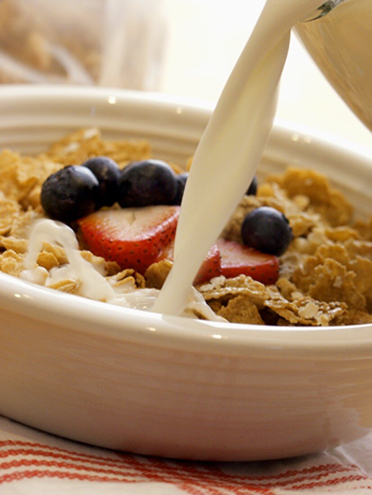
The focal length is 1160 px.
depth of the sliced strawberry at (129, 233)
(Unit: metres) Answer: 0.31 m
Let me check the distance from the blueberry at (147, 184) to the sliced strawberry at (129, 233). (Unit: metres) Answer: 0.02 m
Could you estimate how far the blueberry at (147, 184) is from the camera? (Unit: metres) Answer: 0.33 m
